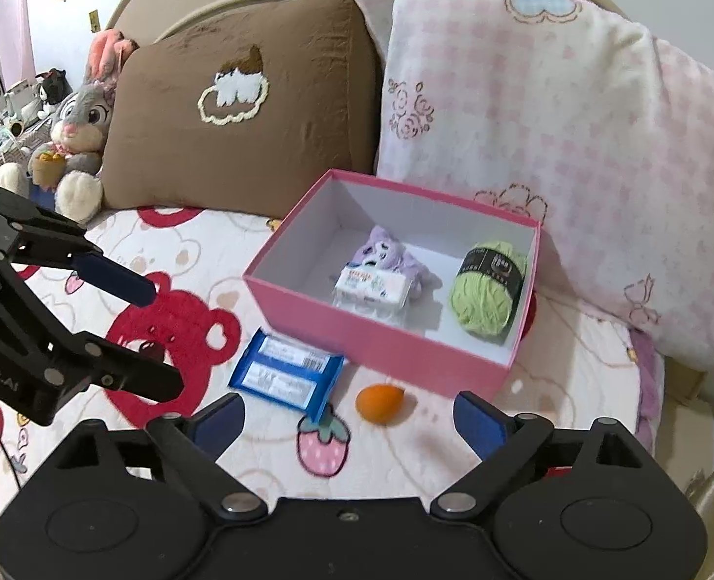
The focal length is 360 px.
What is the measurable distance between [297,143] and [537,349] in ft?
1.320

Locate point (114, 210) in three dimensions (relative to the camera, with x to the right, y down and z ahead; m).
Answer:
(-0.532, -0.184, 0.658)

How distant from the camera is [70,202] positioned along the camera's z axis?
22.65 inches

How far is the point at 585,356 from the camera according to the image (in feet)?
1.248

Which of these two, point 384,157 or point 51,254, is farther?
point 384,157

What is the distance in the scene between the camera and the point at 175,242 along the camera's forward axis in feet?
1.873

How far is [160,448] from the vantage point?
0.217 feet

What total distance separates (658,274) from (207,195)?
0.683 meters

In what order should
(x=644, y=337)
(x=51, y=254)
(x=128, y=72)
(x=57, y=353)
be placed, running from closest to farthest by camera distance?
(x=57, y=353) < (x=51, y=254) < (x=644, y=337) < (x=128, y=72)

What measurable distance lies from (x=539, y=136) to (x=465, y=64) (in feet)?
0.359

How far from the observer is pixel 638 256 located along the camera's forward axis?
1.101ft

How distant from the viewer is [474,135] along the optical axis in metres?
0.367

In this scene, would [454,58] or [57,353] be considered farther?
[454,58]

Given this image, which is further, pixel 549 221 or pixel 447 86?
pixel 549 221

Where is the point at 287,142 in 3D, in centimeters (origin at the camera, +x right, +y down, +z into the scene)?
(-9.2, -20.1, 45.7)

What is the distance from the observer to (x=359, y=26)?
1.210 feet

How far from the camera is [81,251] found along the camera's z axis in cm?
16.6

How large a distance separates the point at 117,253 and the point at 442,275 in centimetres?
57.0

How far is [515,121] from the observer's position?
0.336 m

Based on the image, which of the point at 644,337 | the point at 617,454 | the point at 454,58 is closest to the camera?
the point at 617,454

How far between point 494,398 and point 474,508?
1.154ft

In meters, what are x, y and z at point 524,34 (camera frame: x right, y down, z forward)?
(0.169, -0.259, 0.269)
